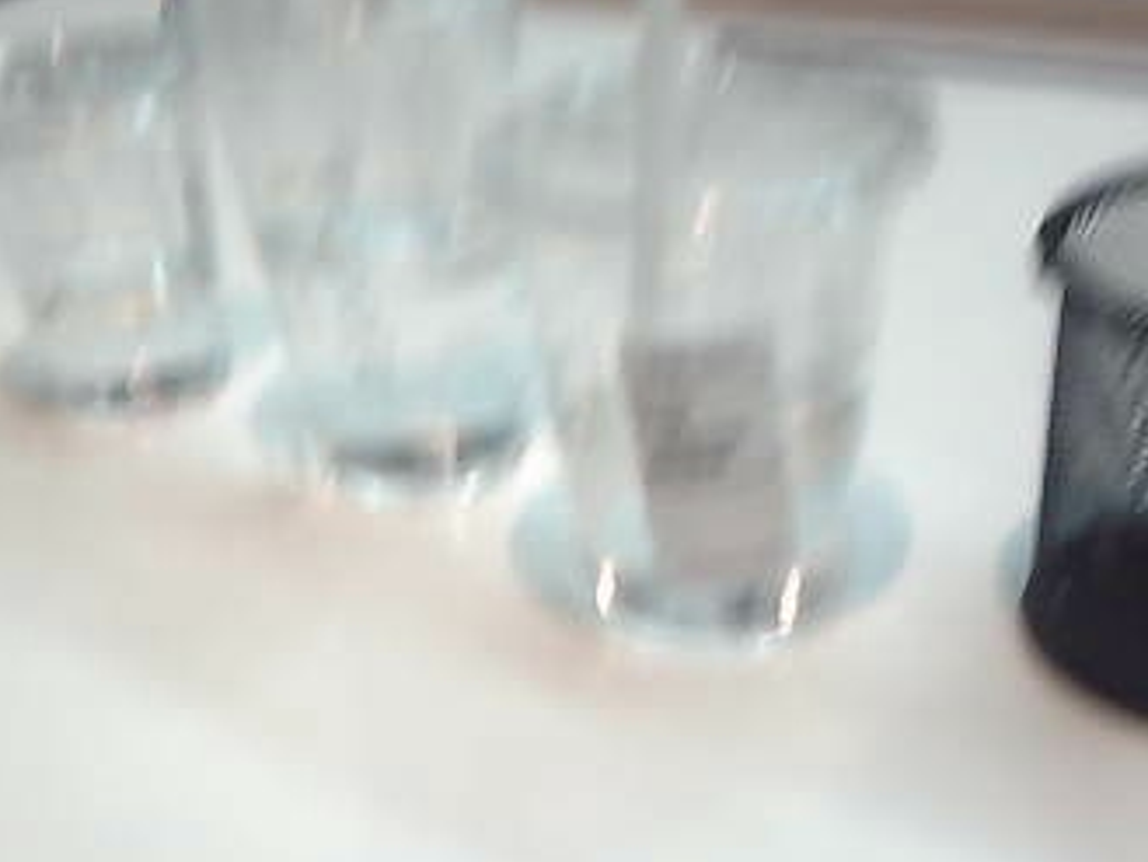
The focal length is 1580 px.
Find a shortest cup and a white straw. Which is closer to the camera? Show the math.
Shortest cup: pixel (68, 134), depth: about 45.1 cm
White straw: pixel (664, 29), depth: about 30.1 cm
Comparison: 30.1 < 45.1
Closer: white straw
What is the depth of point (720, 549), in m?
0.368
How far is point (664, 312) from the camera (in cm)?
33.1
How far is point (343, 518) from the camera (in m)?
0.454
